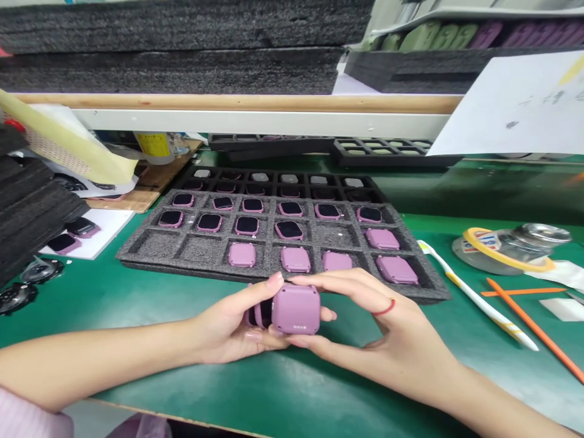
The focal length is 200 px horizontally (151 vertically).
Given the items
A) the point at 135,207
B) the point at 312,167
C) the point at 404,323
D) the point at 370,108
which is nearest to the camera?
the point at 404,323

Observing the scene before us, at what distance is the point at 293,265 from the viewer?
0.277 m

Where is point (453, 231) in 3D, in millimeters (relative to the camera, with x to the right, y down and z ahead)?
(290, 32, 475)

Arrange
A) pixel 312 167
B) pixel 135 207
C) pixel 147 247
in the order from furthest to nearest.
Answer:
pixel 312 167 > pixel 135 207 > pixel 147 247

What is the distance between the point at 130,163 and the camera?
247mm

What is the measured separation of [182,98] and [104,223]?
31.1cm

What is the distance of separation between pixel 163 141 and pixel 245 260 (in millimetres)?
439

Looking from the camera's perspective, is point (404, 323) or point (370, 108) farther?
point (370, 108)

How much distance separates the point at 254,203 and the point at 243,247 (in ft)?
0.432

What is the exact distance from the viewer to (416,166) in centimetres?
66.7

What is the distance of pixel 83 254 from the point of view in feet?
0.769

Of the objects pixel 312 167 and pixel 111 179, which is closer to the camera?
pixel 111 179

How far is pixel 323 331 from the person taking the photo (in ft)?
0.852

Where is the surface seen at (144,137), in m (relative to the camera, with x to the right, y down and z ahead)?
(-0.340, -0.258, 0.387)

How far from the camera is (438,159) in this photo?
677 millimetres

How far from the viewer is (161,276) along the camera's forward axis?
0.824 ft

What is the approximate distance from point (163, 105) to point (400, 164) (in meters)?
0.624

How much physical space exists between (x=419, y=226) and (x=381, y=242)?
15.3 centimetres

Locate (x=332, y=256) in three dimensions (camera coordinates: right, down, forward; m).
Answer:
(0.052, 0.072, 0.305)

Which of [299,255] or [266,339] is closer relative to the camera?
[266,339]

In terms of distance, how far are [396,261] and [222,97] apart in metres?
0.353

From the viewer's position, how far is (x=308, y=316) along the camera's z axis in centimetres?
16.4

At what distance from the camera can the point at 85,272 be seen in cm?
22.4
